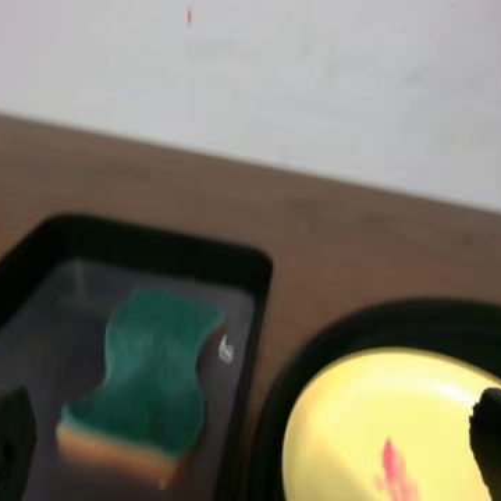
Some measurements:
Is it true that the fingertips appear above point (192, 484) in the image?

Yes.

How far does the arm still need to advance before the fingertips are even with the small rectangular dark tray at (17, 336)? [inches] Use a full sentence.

The forward offset of the small rectangular dark tray at (17, 336) from the gripper's fingertips along the tool axis is 7.1 in.

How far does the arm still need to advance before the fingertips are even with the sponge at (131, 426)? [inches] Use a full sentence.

The forward offset of the sponge at (131, 426) from the gripper's fingertips along the tool axis is 3.8 in.

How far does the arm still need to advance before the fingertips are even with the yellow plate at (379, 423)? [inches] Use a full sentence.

The forward offset of the yellow plate at (379, 423) from the gripper's fingertips along the tool axis is 5.3 in.

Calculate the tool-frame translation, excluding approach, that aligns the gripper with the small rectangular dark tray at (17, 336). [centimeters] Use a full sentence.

To line the gripper up with the small rectangular dark tray at (17, 336) in its own frame, it should move 16.3 cm to the left and 11.7 cm down.

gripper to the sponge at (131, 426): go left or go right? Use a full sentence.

Relative to the gripper, the sponge at (131, 426) is on the left.

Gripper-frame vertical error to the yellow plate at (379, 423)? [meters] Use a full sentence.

The TCP, moving up or down in the gripper's frame to center on the yellow plate at (379, 423), needs to go 0.148 m down.

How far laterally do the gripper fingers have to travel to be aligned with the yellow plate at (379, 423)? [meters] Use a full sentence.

The off-center distance of the yellow plate at (379, 423) from the gripper centerline is 0.079 m to the right.

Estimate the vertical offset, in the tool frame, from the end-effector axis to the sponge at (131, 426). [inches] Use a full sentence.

For the arm to point straight at the sponge at (131, 426), its up/down shift in the gripper's frame is 4.4 in down.

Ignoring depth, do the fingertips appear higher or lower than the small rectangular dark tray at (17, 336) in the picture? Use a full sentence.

The fingertips are lower in the picture.

